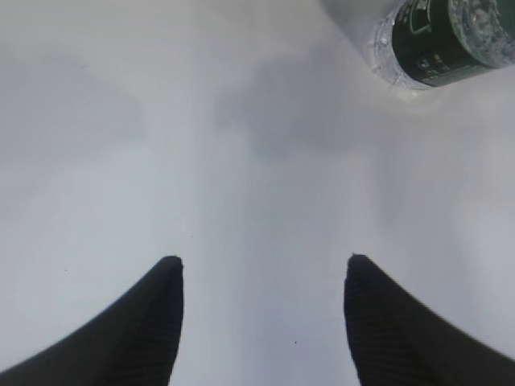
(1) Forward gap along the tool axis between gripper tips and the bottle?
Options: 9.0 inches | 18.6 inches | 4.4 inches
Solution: 4.4 inches
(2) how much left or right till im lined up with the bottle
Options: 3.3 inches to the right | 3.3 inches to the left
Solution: 3.3 inches to the right
